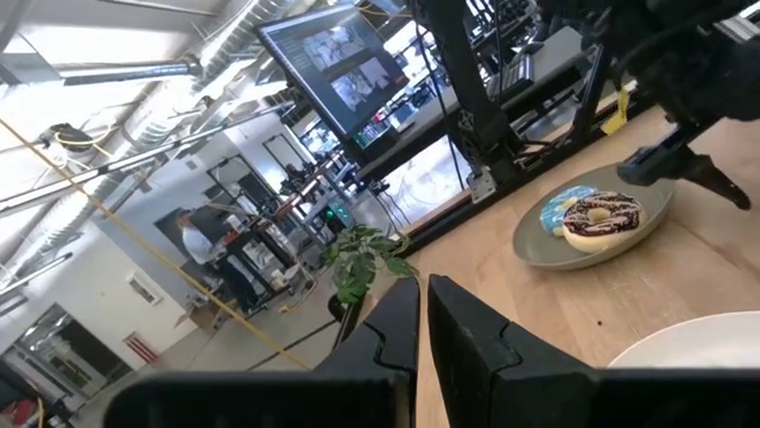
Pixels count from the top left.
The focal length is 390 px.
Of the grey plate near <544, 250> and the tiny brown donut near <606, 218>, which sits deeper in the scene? the grey plate
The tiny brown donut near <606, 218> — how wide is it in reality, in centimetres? 8.3cm
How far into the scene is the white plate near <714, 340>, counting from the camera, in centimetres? 26.3cm
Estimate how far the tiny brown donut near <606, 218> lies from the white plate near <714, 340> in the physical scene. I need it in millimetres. 171mm
